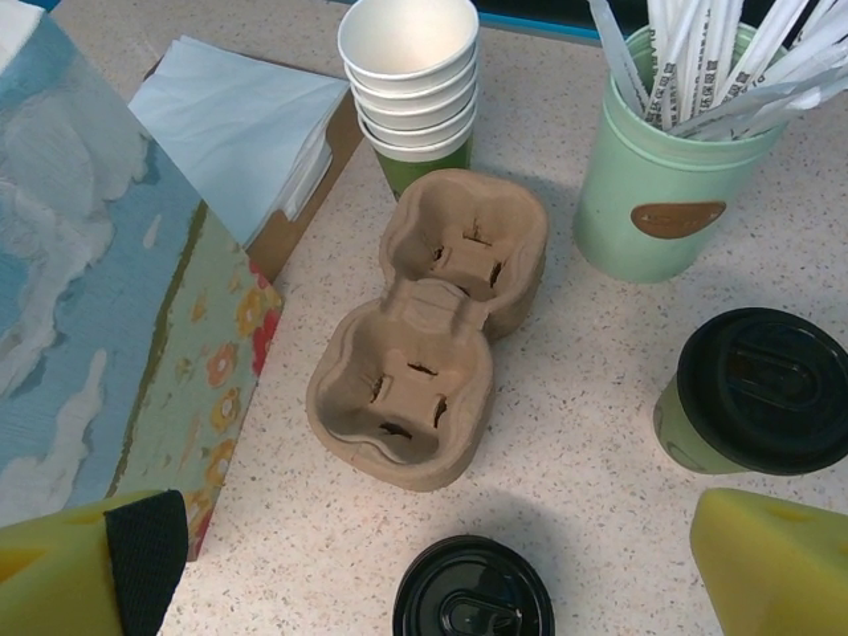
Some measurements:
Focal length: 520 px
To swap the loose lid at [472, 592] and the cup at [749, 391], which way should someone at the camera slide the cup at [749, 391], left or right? Left.
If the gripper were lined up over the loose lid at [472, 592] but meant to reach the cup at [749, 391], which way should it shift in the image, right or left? Right.
